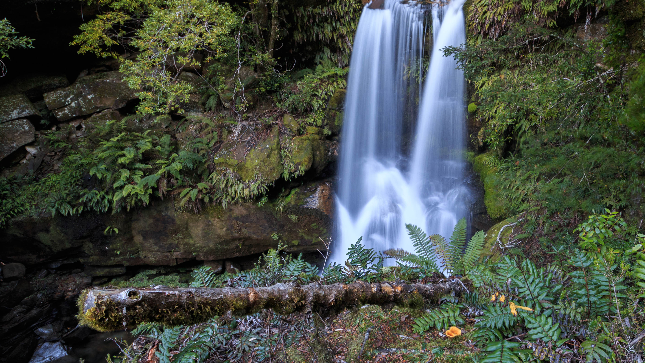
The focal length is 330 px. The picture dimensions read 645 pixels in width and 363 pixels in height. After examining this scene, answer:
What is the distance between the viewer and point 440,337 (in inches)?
88.1

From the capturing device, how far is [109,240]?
8.31m

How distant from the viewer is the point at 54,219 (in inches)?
319

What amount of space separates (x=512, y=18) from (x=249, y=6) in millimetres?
6145

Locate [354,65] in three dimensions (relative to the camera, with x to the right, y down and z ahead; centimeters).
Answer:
(87, -295, 822)

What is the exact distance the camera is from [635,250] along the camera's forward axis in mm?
1611

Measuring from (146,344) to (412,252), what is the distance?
12.3ft

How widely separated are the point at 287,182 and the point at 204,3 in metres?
3.92

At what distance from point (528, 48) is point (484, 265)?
4535 millimetres

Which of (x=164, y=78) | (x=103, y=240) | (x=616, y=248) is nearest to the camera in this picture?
(x=616, y=248)

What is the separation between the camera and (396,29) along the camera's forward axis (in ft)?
24.8

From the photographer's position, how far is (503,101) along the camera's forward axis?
508cm

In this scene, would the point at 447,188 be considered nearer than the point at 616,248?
No

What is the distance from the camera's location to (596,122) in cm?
344

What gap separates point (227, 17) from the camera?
6.42 metres

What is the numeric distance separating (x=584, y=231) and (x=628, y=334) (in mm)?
1375

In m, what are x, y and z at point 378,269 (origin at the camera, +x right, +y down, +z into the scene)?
(0.52, 0.79, 2.97)

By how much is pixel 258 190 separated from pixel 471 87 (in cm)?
519

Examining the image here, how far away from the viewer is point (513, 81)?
17.0 feet

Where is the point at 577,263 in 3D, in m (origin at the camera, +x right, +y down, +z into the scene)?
(1.50, 0.48, 1.79)

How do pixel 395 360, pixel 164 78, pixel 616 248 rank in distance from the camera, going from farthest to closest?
pixel 164 78, pixel 616 248, pixel 395 360

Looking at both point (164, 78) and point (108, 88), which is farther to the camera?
point (108, 88)

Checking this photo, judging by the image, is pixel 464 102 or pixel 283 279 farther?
pixel 464 102
